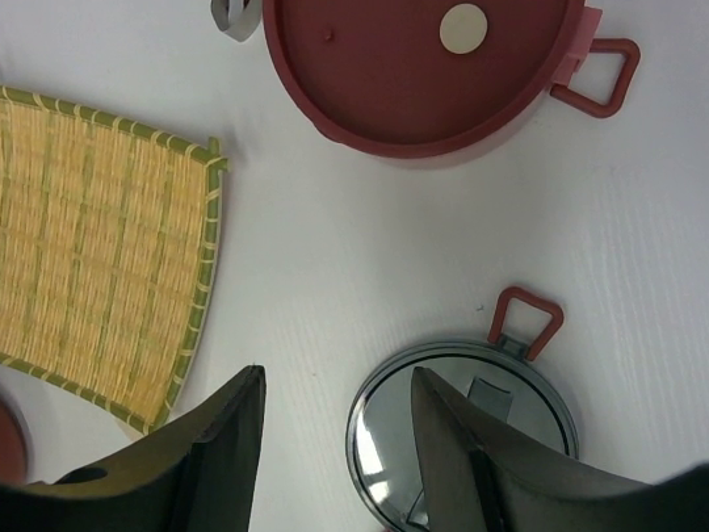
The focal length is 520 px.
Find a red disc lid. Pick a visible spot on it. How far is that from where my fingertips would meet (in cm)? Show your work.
Where the fingertips would meet: at (336, 379), depth ≈ 14.9 cm
Red disc lid: at (361, 59), depth ≈ 24.5 cm
Forward = object depth - fingertip depth = 24.5 - 14.9 = 9.6 cm
Right of the fingertips ≈ 1.1 cm
Down from the fingertips ≈ -14.0 cm
Distance = √(forward² + right² + down²) = √(9.6² + 1.1² + (-14.0)²) = 17.0 cm
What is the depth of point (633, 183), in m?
0.279
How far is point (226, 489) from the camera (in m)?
0.103
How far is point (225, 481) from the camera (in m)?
0.102
